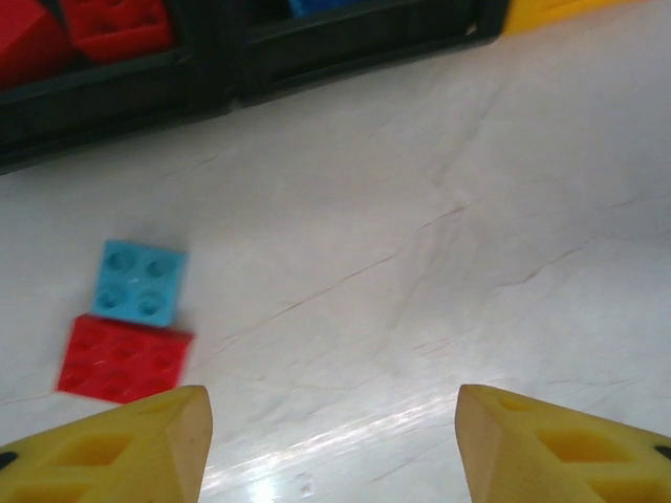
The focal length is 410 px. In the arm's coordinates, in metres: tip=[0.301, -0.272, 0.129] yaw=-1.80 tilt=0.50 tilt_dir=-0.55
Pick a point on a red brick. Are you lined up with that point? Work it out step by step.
Red brick: pixel (124, 358)
Going straight down, the gripper lands at: (292, 330)
Error right in the picture ≈ -0.072 m
Error up in the picture ≈ -0.007 m
Picture right, in the arm's axes = (cos(yaw), sin(yaw)) = (cos(-1.80), sin(-1.80)) = (-0.227, -0.974)
Picture up, in the arm's axes = (-sin(yaw), cos(yaw)) = (0.974, -0.227)
Move = error right * picture right + error up * picture up = -0.072 * (-0.227, -0.974) + (-0.007) * (0.974, -0.227) = (0.010, 0.072) m
Goal = tip + move = (0.301, -0.272) + (0.010, 0.072) = (0.311, -0.200) m
Distance to move = sqrt(0.010^2 + 0.072^2) = 0.073 m
Lined up (within 0.02 m)? 0.073 >= 0.02, so no
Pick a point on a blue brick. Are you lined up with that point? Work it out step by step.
Blue brick: pixel (139, 283)
Going straight down, the gripper lands at: (292, 330)
Error right in the picture ≈ -0.065 m
Error up in the picture ≈ 0.025 m
Picture right, in the arm's axes = (cos(yaw), sin(yaw)) = (cos(-1.80), sin(-1.80)) = (-0.227, -0.974)
Picture up, in the arm's axes = (-sin(yaw), cos(yaw)) = (0.974, -0.227)
Move = error right * picture right + error up * picture up = -0.065 * (-0.227, -0.974) + 0.025 * (0.974, -0.227) = (0.039, 0.058) m
Goal = tip + move = (0.301, -0.272) + (0.039, 0.058) = (0.340, -0.214) m
Distance to move = sqrt(0.039^2 + 0.058^2) = 0.070 m
Lined up (within 0.02 m)? 0.070 >= 0.02, so no
